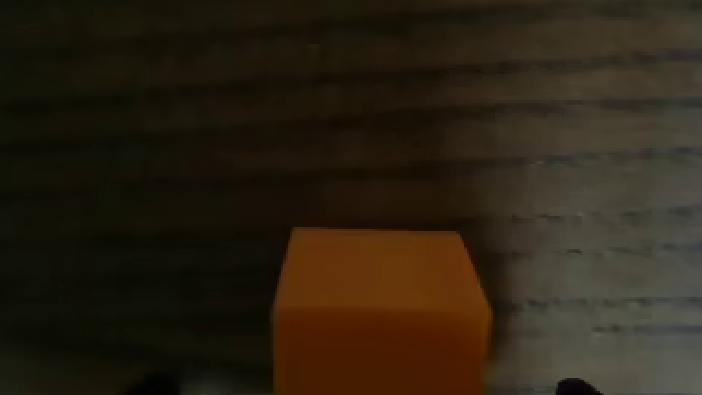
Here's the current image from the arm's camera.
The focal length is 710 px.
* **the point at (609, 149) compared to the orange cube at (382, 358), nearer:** the orange cube at (382, 358)
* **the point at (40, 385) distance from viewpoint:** 12.1 cm
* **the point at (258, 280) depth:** 11.3 cm
